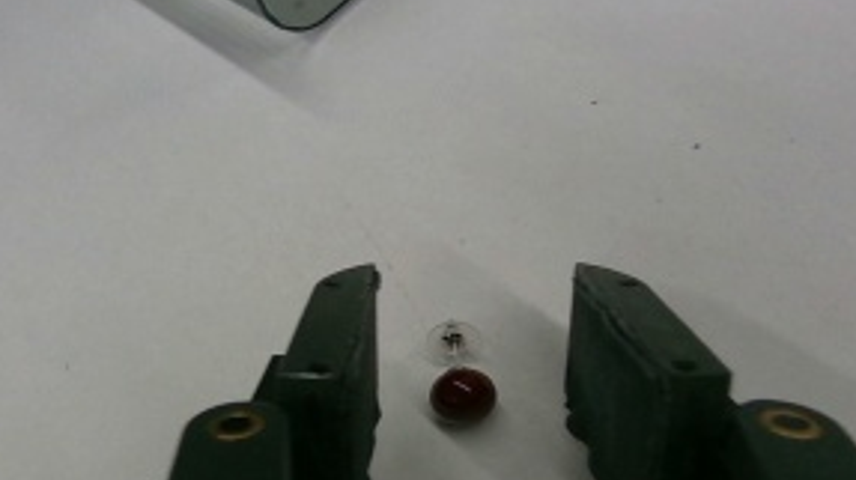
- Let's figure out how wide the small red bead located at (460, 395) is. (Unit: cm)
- 1.1cm
